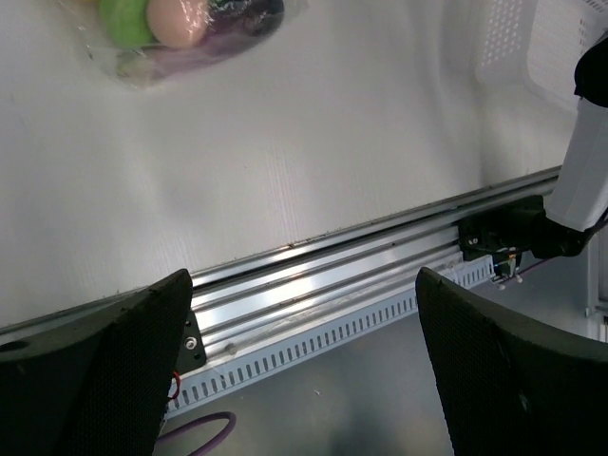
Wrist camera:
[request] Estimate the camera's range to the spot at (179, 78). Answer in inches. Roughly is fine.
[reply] 15 in
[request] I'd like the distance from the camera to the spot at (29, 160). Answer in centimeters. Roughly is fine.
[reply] 33 cm
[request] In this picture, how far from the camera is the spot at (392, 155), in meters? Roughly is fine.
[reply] 0.51 m
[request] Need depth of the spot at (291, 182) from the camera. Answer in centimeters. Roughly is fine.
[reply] 45 cm
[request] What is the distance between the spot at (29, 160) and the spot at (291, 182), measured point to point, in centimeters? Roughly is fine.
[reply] 26 cm
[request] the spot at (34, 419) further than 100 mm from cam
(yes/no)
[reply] No
